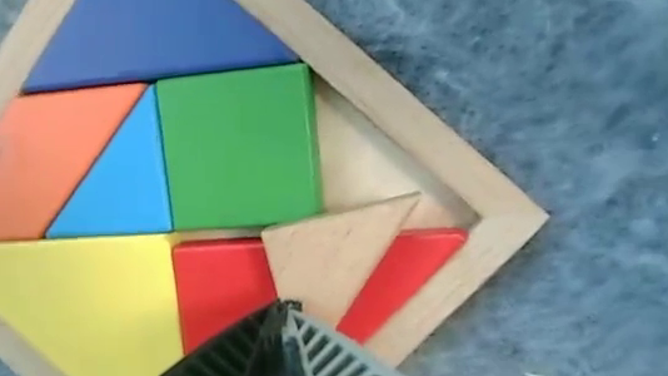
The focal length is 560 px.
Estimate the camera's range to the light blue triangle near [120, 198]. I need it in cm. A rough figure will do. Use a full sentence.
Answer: From the lens, the light blue triangle near [120, 198] is about 14 cm away.
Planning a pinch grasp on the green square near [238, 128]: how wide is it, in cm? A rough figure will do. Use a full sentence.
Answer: Side to side, the width of the green square near [238, 128] is about 4 cm.
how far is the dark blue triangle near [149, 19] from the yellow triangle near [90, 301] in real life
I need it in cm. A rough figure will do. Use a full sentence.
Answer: Between the yellow triangle near [90, 301] and the dark blue triangle near [149, 19], the distance is 7 cm.
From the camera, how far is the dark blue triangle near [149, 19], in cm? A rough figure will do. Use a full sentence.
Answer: Seen from the camera, the dark blue triangle near [149, 19] lies at a depth of 13 cm.
